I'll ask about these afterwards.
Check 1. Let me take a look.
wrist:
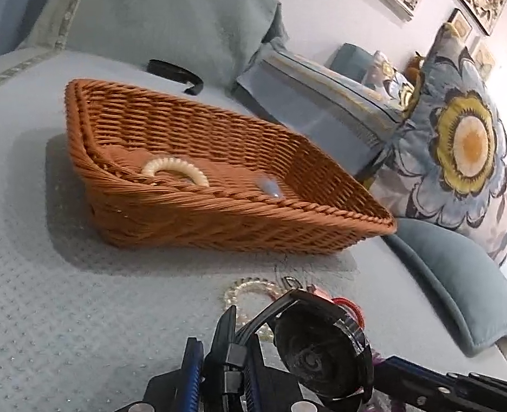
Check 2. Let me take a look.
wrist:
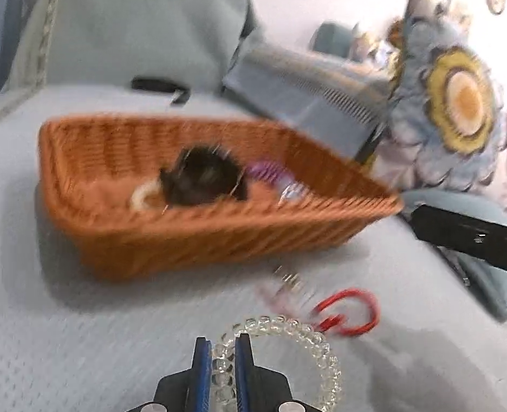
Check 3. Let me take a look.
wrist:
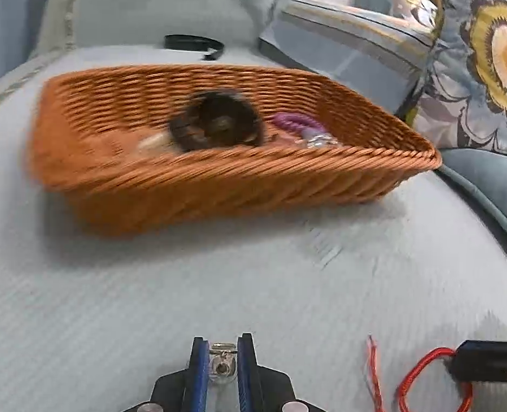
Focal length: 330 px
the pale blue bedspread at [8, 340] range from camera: 112 mm.
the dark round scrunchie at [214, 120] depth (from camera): 230 mm.
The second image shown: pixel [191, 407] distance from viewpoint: 72 mm.
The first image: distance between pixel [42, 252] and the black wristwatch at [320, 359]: 156 mm.
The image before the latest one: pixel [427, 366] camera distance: 192 mm.
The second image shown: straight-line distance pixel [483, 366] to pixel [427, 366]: 84 mm.
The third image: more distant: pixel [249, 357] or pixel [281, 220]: Pixel [281, 220].
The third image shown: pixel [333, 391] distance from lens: 128 mm.
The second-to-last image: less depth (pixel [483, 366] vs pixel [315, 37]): Pixel [483, 366].
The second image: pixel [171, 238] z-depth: 170 mm.
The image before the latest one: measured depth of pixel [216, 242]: 197 mm.
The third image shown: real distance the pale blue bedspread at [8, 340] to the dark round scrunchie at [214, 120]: 187 mm.
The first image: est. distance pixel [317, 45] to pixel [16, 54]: 1198 mm.
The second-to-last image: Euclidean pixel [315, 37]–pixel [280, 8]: 220 mm.
